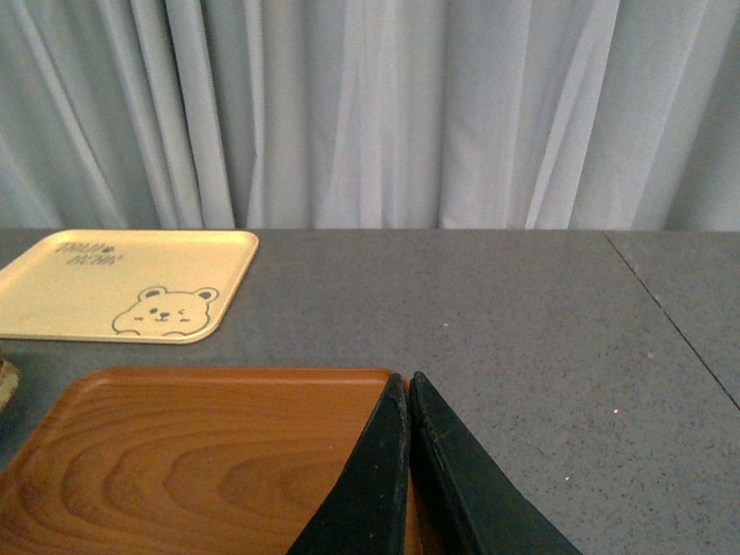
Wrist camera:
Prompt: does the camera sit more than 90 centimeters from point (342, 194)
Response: no

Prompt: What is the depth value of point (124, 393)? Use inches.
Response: 16.3 inches, roughly.

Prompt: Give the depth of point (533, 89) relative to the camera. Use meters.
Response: Its depth is about 0.532 meters.

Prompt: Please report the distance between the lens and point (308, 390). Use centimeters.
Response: Somewhere near 41.1 centimeters.

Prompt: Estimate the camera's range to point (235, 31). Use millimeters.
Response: Approximately 533 millimeters.

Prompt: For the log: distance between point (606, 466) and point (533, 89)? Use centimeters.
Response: Best guess: 40.9 centimeters.

